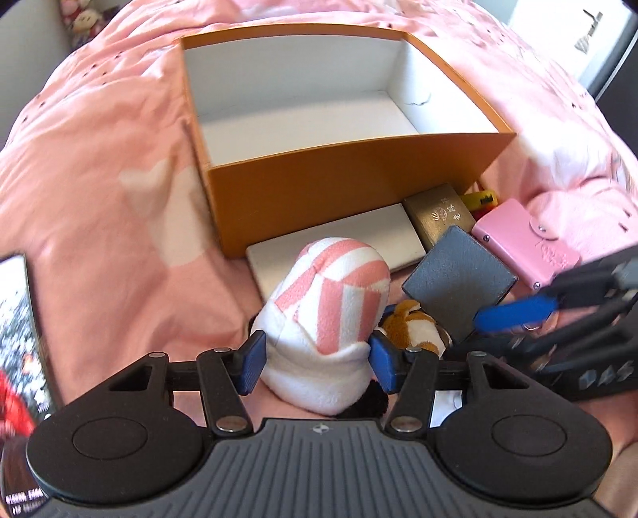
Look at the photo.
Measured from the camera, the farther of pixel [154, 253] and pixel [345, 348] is pixel [154, 253].
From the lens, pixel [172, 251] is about 209mm away.
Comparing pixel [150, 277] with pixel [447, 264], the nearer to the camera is pixel [150, 277].
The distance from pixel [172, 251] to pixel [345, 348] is 155mm.
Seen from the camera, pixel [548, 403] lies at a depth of 53mm.
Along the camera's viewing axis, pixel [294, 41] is 271mm out.
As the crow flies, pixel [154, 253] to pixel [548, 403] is 233mm.
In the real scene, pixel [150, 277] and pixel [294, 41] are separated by 295mm, point to point.
